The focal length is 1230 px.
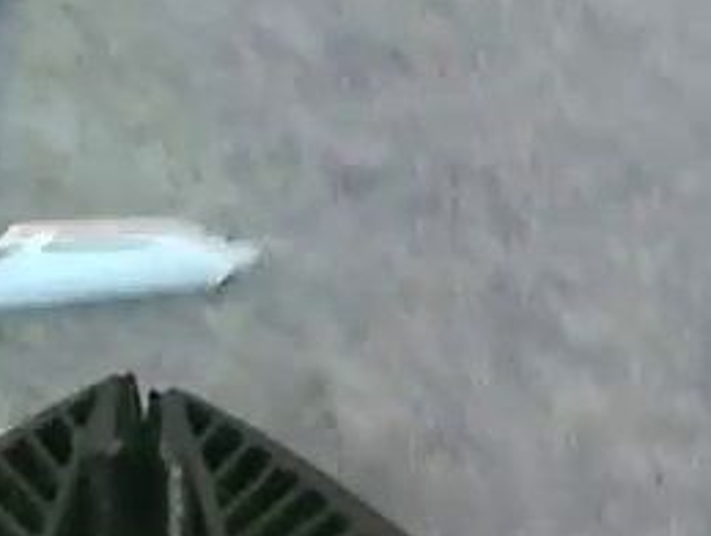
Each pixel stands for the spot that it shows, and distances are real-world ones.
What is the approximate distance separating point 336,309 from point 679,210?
11.9 cm

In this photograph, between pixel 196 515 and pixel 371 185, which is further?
pixel 371 185

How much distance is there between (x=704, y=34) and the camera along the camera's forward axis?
15.38 inches

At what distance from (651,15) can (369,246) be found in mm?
150

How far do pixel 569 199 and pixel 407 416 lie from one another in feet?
0.288

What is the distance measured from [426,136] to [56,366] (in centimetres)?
12.0

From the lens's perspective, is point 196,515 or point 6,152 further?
point 6,152

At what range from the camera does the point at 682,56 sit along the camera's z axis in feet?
1.249

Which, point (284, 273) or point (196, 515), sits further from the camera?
point (284, 273)

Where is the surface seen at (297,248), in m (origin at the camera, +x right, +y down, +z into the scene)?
(-0.013, -0.004, 0.277)

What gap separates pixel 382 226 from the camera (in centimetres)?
29.1

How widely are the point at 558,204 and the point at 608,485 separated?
0.075m

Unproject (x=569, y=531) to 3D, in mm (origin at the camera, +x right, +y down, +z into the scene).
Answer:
(44, 55, 272)

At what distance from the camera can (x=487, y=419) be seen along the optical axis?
0.276m

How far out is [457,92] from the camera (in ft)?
1.083

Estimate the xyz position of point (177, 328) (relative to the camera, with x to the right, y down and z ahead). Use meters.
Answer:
(-0.037, 0.013, 0.254)

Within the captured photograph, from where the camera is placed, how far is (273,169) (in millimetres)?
288

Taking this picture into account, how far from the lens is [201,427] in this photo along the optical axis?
12.4 cm

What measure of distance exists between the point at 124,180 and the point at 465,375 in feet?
0.283

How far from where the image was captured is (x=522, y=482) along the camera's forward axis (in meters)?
0.273

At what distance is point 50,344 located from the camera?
240 mm
